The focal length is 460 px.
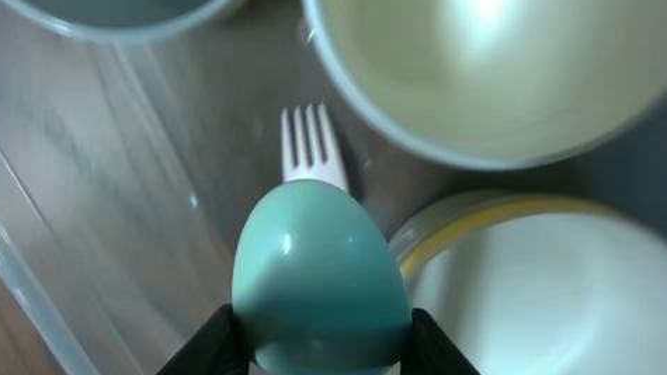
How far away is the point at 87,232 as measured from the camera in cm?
20.3

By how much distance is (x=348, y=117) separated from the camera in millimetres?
196

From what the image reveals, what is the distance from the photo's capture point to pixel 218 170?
199 mm

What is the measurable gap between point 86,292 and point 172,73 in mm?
111

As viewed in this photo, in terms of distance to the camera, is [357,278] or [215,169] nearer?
[357,278]

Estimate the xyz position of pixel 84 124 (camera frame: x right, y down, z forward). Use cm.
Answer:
(-10.7, -2.7, 19.1)

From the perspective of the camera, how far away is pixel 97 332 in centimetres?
21.7

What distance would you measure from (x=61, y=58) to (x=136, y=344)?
0.447 ft

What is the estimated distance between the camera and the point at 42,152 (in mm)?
193

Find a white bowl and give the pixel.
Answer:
[560,320]

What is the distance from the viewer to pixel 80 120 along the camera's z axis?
190 millimetres

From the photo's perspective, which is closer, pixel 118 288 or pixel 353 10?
pixel 353 10

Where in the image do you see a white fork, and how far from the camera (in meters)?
(312,145), 0.195 meters

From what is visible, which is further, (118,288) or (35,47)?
(118,288)

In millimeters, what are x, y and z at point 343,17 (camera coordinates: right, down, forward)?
(4, -68, 180)

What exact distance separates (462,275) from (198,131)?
0.135 meters

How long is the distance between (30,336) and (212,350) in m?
0.198

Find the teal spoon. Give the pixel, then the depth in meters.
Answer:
[322,284], 0.081 meters

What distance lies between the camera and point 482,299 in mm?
214

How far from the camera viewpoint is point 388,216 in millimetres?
208
